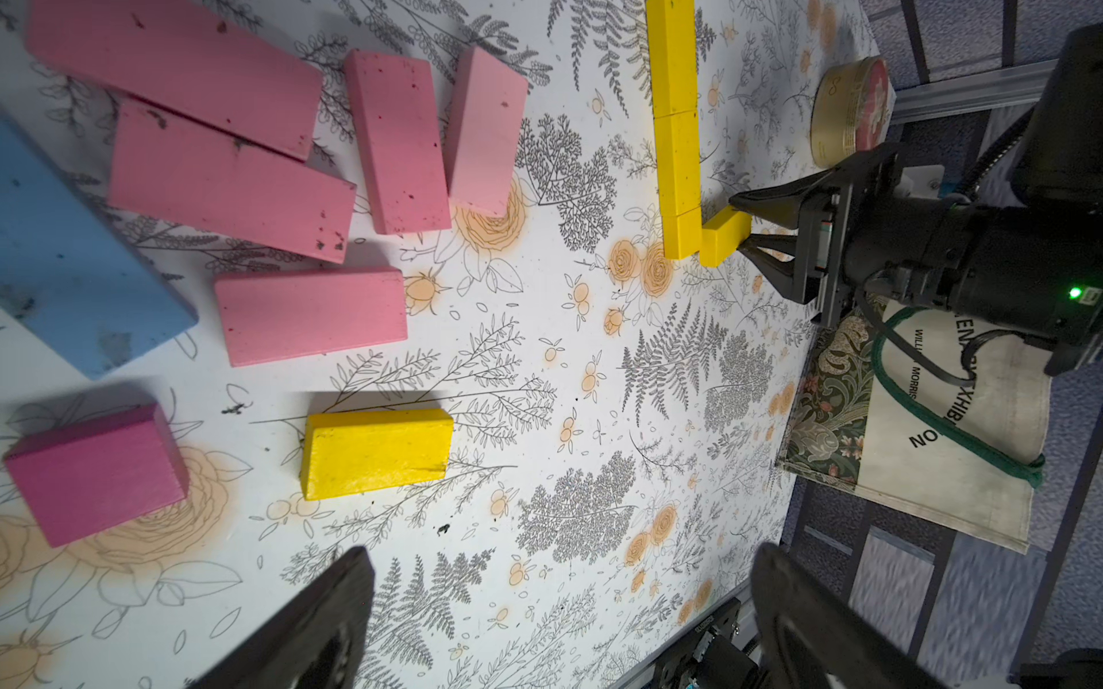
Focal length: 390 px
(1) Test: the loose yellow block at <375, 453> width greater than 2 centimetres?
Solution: Yes.
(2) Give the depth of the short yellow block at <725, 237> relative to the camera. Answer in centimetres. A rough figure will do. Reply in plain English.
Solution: Roughly 31 centimetres.
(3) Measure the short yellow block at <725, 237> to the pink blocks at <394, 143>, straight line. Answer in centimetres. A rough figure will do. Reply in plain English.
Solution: 26 centimetres or so.
